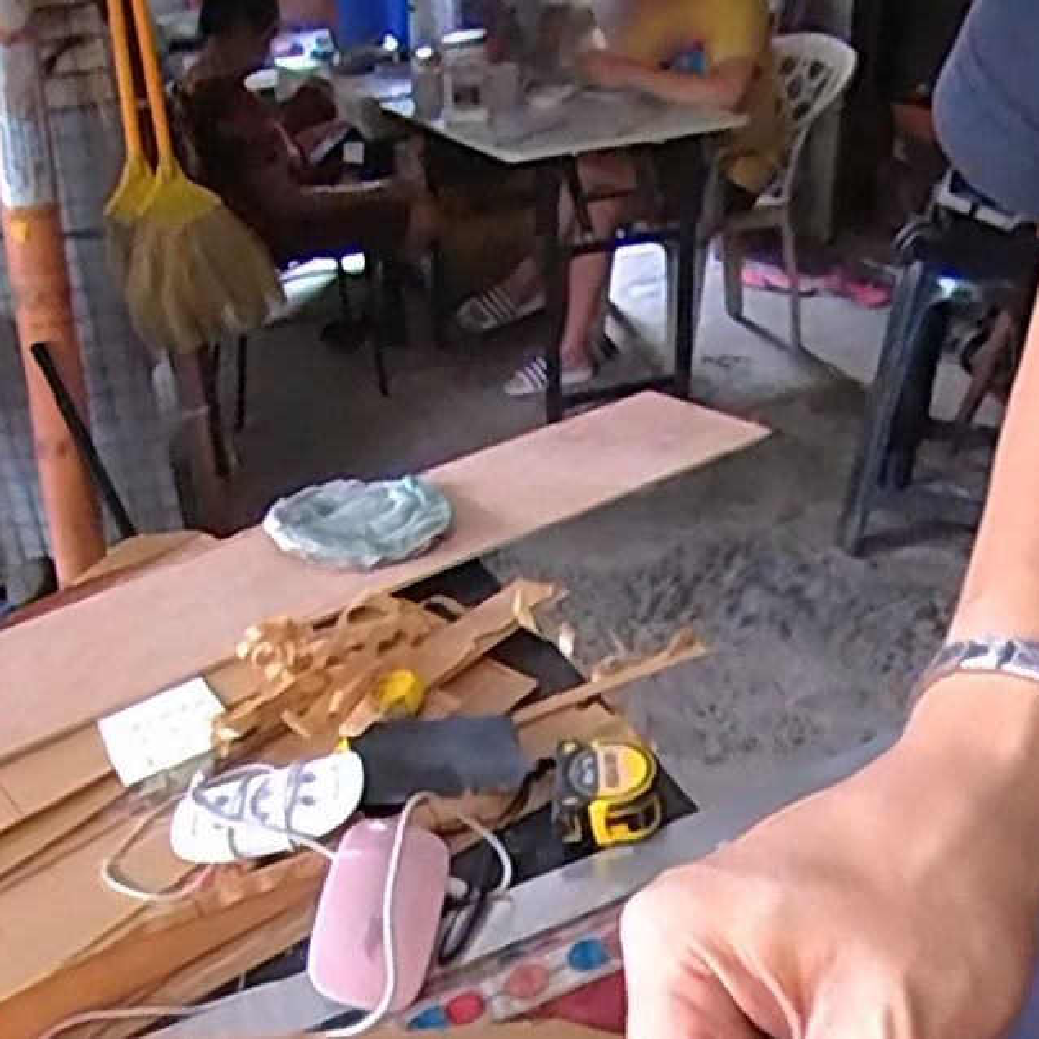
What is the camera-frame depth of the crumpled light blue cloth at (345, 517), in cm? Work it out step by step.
Edges: (262, 527), (453, 520)
Real size parallel to the image plane ≈ 17.5 cm
Size in pixels = sqrt((453 - 262)^2 + (527 - 520)^2) = 191 px
Focal length ≈ 1200 px
Distance from the camera = focal length * real size / size in pixels = 1200 * 17.5 / 191 = 109.9 cm
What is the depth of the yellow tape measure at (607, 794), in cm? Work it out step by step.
Edges: (551, 805), (663, 805)
Real size parallel to the image plane ≈ 7.0 cm
Size in pixels = 663 - 551 = 112 px
Distance from the camera = focal length * real size / size in pixels = 1200 * 7.0 / 112 = 75.0 cm
